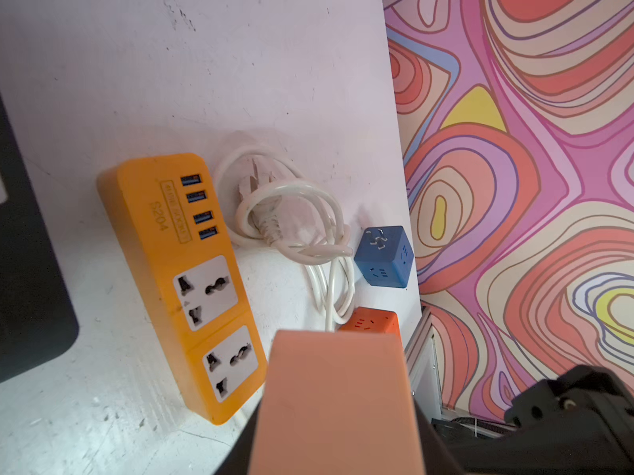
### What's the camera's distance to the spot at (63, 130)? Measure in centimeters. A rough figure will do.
15 centimeters

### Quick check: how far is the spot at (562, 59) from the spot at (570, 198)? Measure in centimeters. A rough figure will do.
21 centimeters

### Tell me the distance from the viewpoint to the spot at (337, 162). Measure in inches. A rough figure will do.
13 inches

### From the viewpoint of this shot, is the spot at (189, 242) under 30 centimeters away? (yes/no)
Yes

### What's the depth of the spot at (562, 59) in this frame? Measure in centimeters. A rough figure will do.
39 centimeters

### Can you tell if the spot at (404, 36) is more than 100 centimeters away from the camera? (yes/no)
No

